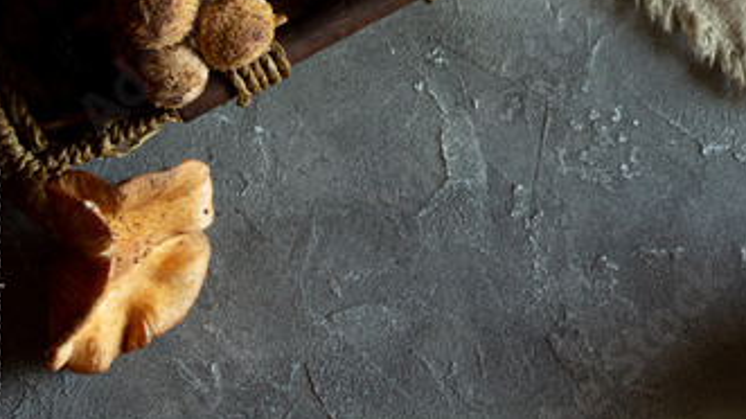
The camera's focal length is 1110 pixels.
Measured from the camera, the farther of the spot at pixel column 242, row 318 and the mushroom at pixel column 125, row 262 is the spot at pixel column 242, row 318.
The segment joining the spot at pixel column 505, row 305 and the mushroom at pixel column 125, row 262 has a length of 174 mm.
Along the camera's viewing axis, the spot at pixel column 722, row 104 is 548 mm out.
From the lens, the spot at pixel column 505, row 305 is about 507 mm away.
The distance between the lens and the spot at pixel column 181, row 32 is 375 mm.
distance from the spot at pixel column 242, row 318 to the spot at pixel column 181, row 32 is roughly 159 mm
